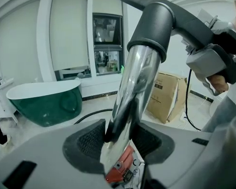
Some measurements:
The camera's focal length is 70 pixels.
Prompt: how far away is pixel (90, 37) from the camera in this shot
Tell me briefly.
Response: About 1.04 m from the camera.

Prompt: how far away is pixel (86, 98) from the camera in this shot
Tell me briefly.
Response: About 1.50 m from the camera.

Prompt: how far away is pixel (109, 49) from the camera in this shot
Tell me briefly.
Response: About 1.46 m from the camera.

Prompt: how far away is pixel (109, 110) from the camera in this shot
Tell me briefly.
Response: About 1.25 m from the camera.

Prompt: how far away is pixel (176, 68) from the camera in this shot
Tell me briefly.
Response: About 1.44 m from the camera.

